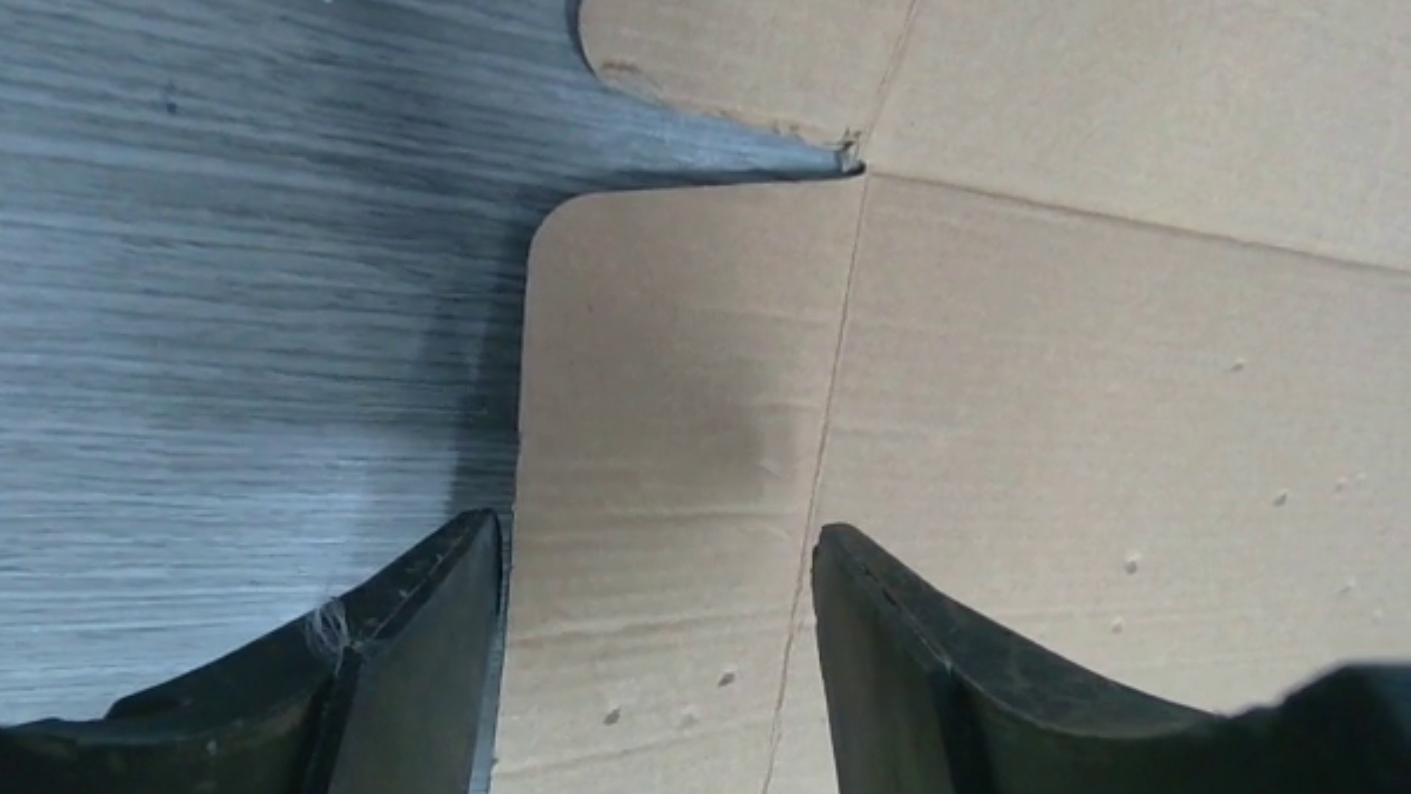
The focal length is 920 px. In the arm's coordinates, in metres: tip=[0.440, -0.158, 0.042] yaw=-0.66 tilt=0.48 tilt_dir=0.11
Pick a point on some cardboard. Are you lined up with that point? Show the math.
Cardboard: pixel (1085, 348)
Going straight down, the gripper lands at: (608, 454)
Gap right in the picture ≈ 0.104 m
Gap up in the picture ≈ 0.005 m
Picture right, in the arm's axes = (cos(yaw), sin(yaw)) = (cos(-0.66), sin(-0.66)) = (0.790, -0.613)
Picture up, in the arm's axes = (-sin(yaw), cos(yaw)) = (0.613, 0.790)
Move = gap right × picture right + gap up × picture up = 0.104 × (0.790, -0.613) + 0.005 × (0.613, 0.790) = (0.085, -0.060) m
Goal = tip + move = (0.440, -0.158) + (0.085, -0.060) = (0.525, -0.218) m
Distance to move = √(0.085² + (-0.060)²) = 0.104 m
Lined up (within 0.02 m)? 0.104 ≥ 0.02, so no
